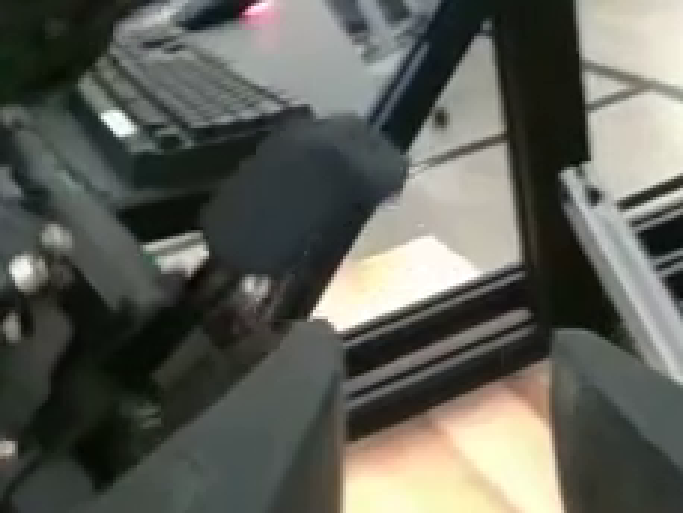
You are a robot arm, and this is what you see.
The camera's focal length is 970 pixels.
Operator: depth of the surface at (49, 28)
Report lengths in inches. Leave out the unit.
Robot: 8.7
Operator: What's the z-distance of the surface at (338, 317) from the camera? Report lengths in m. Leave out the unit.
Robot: 0.621
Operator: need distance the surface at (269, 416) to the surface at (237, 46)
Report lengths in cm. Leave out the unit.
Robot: 94.4
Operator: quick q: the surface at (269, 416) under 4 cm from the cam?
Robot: No
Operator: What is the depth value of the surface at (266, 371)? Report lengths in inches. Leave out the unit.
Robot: 3.7
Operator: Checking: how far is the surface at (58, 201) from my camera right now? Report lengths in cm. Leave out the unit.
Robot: 24.7
